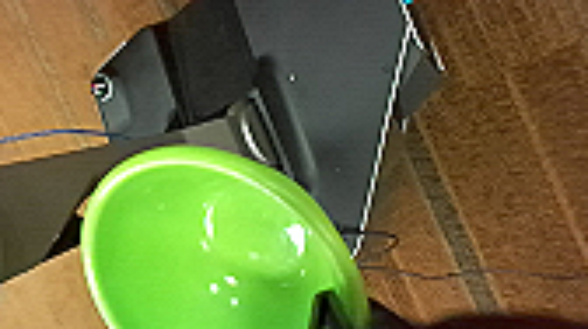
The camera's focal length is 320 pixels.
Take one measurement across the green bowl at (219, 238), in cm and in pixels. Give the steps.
Actual size ≈ 11.8 cm
Opposite edges: (82, 238), (341, 238)
Size in the image = 341 − 82 = 259 px
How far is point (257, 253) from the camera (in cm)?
16.1
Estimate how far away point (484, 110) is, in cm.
64.7
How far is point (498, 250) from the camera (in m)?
0.695
